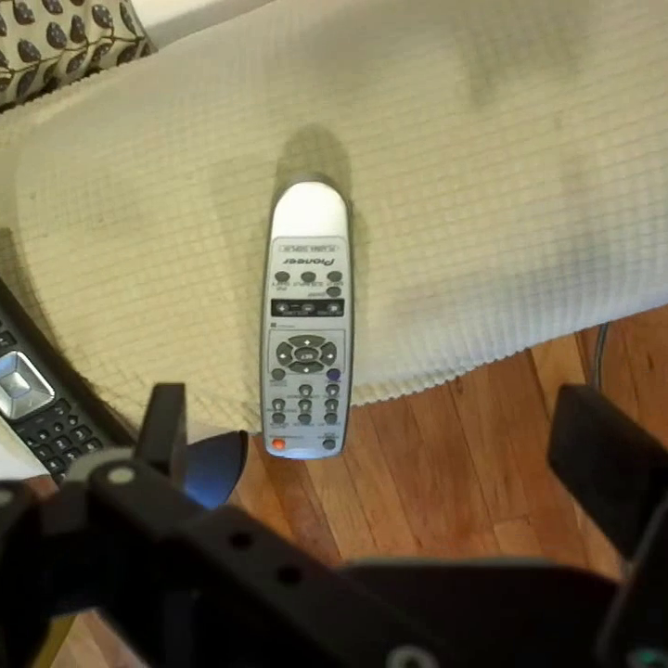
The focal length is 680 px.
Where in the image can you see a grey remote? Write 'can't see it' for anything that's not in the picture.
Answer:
(x=307, y=320)
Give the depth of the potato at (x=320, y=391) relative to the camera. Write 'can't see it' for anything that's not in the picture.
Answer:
can't see it
